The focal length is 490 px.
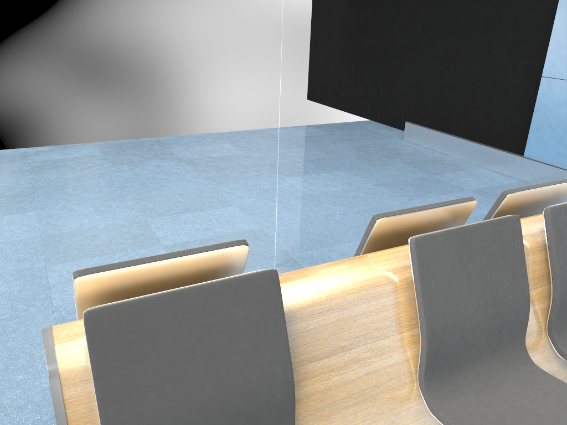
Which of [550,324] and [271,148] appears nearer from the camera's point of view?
[550,324]

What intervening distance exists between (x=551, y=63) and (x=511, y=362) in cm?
386

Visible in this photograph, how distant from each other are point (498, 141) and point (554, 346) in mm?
4275

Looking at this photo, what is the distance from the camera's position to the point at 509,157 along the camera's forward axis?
5.15 m

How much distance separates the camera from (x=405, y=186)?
477cm

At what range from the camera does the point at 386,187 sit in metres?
4.70

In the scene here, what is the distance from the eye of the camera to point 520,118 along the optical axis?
17.6ft

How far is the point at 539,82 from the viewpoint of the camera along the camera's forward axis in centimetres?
512

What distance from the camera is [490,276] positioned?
166 cm

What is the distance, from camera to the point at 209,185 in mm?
4587

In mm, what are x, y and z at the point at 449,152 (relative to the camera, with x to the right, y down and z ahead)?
(1985, -717, 5858)

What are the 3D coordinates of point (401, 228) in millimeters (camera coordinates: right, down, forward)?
(426, 59, 1780)

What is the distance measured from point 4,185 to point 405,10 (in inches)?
211

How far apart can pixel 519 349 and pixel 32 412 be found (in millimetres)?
1901

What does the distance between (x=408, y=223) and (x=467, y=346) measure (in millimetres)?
459

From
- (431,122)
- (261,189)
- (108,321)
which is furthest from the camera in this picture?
(431,122)

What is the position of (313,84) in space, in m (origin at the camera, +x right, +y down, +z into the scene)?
(0.55, -2.35, 9.01)

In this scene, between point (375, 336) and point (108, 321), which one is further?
point (375, 336)

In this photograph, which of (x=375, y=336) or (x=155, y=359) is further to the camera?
(x=375, y=336)

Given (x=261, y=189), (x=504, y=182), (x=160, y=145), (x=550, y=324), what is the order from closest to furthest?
(x=550, y=324)
(x=261, y=189)
(x=504, y=182)
(x=160, y=145)

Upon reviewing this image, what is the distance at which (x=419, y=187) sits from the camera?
4.74m

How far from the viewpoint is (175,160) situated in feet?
17.4

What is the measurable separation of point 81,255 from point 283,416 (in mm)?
2332
